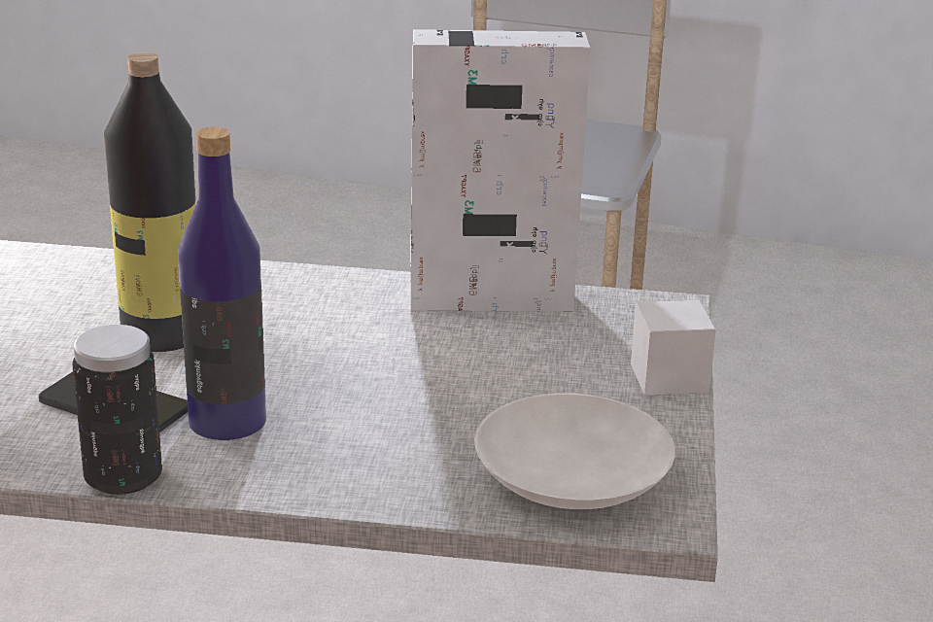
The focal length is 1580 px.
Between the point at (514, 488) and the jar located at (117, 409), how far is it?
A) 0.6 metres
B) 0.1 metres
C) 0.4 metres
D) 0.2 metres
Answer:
C)
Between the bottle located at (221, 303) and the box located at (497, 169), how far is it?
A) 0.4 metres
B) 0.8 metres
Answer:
A)
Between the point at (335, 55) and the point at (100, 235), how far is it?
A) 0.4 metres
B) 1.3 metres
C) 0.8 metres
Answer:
C)
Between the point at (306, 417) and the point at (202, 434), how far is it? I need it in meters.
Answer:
0.1 metres
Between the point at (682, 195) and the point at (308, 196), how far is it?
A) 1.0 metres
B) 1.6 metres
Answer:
A)
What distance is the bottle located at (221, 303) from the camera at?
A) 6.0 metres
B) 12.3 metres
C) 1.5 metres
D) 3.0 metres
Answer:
C)
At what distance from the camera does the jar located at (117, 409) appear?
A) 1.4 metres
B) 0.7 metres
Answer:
A)
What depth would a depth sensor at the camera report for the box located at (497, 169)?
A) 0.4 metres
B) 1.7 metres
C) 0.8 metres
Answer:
B)
